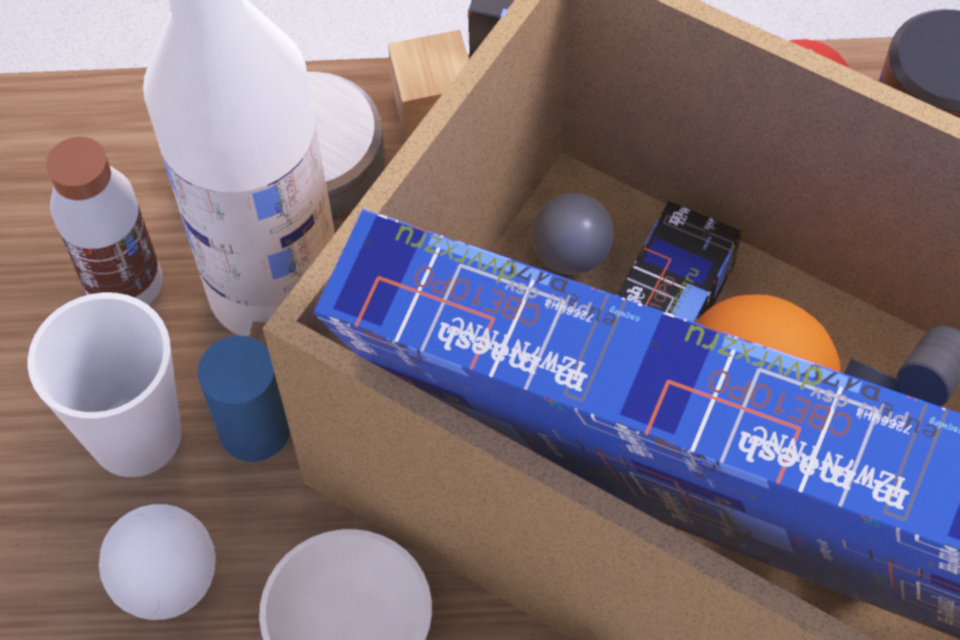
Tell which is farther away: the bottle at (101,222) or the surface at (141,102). The surface at (141,102).
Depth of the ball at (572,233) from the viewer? 91.6 centimetres.
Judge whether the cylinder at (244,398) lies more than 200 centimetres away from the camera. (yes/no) No.
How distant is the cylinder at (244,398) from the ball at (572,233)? 20.1 centimetres.
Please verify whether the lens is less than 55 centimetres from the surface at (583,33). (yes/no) No.
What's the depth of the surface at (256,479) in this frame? 89.8 centimetres.
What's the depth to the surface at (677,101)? 88.9 centimetres.
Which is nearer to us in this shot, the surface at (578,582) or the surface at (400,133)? The surface at (578,582).
